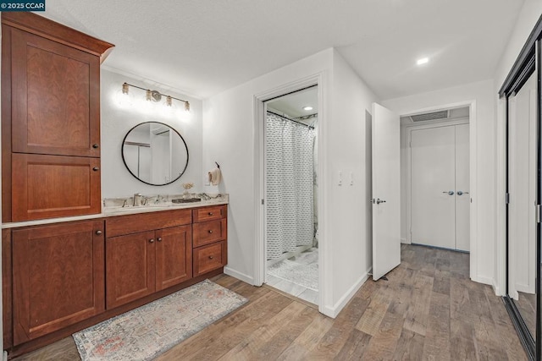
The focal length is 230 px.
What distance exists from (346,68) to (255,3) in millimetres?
1135

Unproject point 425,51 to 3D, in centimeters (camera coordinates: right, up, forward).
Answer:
(139, 117, 204)

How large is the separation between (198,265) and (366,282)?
192 centimetres

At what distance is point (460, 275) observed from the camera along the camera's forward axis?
2.77 meters

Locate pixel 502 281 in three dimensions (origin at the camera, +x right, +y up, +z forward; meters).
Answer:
(2.25, -0.98, 2.20)

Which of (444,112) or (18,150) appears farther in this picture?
(444,112)

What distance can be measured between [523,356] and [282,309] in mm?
1672

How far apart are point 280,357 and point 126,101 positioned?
9.30 ft

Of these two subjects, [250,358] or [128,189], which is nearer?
[250,358]

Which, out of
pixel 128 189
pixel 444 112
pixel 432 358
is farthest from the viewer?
pixel 444 112

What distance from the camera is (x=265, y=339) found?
1.69 m

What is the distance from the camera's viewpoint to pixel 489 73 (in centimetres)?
248

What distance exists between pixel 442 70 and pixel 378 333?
2621 millimetres

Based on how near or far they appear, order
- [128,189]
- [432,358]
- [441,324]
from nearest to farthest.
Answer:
1. [432,358]
2. [441,324]
3. [128,189]

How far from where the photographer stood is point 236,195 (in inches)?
109

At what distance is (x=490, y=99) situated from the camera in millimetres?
2598

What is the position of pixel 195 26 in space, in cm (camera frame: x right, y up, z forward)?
(-57, 116, 171)

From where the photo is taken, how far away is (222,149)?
2.94 m

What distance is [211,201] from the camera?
2742mm

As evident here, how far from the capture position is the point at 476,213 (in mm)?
2652

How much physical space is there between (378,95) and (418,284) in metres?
2.43

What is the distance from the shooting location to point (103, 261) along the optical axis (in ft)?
6.12

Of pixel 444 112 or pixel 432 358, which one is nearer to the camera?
pixel 432 358
